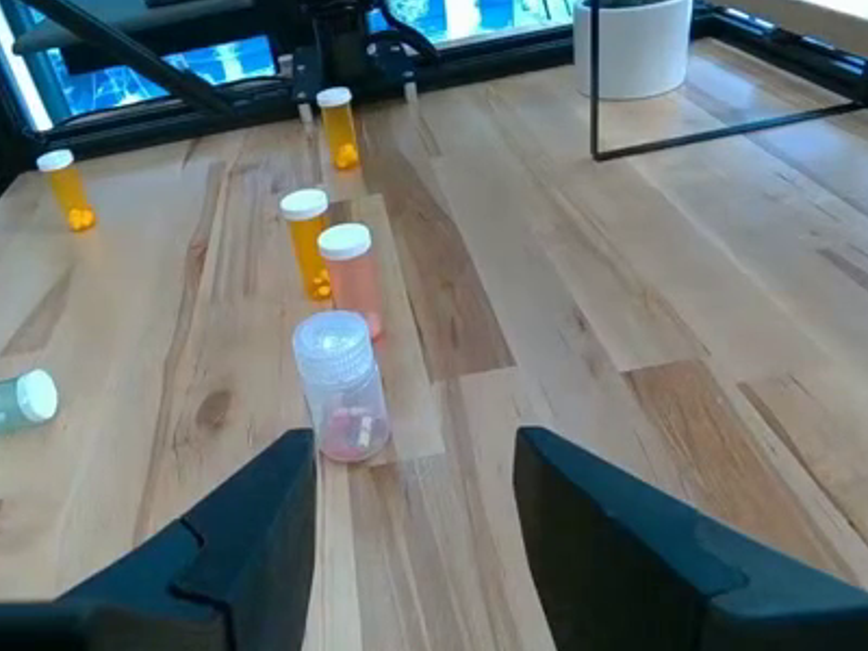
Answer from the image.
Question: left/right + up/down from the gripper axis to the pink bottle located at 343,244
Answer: 20 mm left and 23 mm down

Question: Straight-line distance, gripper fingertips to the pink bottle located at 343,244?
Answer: 246 mm

